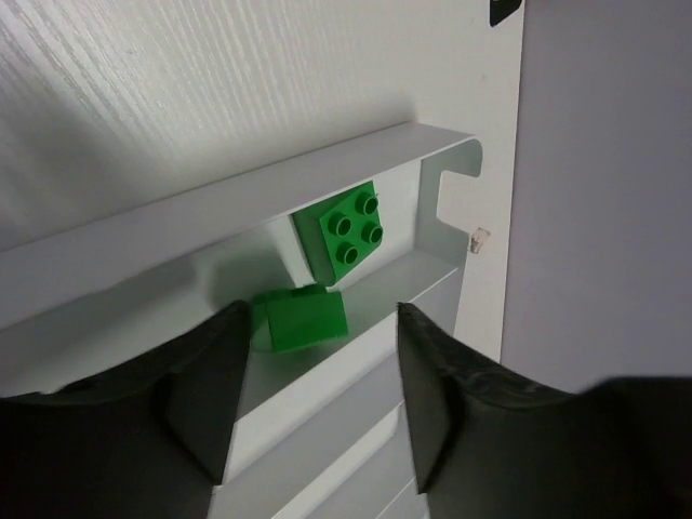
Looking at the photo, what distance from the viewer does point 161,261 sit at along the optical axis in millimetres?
109

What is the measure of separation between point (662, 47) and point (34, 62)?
0.281 m

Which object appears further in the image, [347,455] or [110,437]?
[347,455]

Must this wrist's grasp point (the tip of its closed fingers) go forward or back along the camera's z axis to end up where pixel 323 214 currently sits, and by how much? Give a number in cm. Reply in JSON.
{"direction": "forward", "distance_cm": 1.8}

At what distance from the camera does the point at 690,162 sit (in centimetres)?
24.7

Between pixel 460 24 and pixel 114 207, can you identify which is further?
pixel 460 24

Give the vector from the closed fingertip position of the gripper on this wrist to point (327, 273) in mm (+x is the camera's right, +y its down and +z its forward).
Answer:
(1, -13, 41)

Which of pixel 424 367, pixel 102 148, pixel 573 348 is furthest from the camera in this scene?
pixel 573 348

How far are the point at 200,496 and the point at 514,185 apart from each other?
0.325m

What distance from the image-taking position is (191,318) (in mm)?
164

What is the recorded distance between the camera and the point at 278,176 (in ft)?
0.500

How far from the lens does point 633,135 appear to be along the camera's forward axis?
0.850ft

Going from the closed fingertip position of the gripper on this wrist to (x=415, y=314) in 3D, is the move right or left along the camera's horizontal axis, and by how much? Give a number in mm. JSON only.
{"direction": "right", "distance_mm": 29}

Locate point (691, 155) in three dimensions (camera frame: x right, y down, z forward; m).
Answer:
(0.206, -0.063, 0.245)

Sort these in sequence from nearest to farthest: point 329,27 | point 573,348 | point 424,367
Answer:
point 424,367 < point 329,27 < point 573,348

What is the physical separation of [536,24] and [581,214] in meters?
0.141

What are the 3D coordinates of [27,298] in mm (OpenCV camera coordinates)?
(-71, 8, 96)

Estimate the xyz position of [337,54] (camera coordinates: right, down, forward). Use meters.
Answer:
(0.000, -0.082, 0.166)

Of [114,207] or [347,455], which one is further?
[347,455]

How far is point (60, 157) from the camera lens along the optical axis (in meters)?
0.113

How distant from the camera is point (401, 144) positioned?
182 millimetres

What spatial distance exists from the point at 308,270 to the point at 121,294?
0.277ft

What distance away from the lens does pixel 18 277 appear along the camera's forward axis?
0.339 ft

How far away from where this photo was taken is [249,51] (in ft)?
0.459

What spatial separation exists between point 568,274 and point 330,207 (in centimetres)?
28.5

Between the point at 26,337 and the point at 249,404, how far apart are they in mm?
77

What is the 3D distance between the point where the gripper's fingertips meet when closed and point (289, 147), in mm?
66
